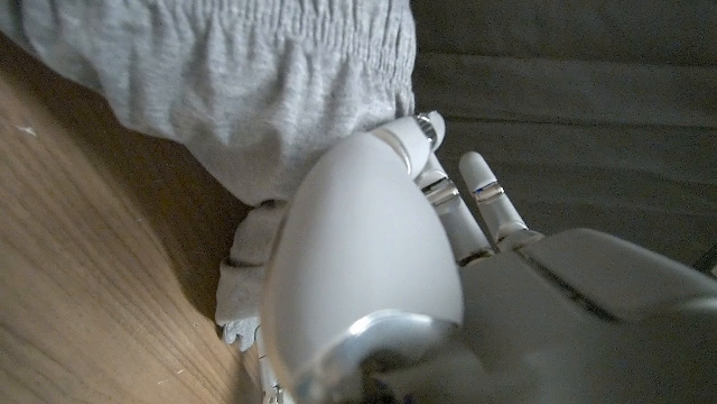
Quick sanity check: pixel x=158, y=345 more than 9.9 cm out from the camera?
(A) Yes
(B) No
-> (A) Yes
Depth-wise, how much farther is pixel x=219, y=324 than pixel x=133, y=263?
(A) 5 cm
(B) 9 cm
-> (B) 9 cm
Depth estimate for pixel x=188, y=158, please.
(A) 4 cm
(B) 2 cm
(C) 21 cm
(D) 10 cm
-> (C) 21 cm
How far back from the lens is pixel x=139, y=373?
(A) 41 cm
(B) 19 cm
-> (B) 19 cm
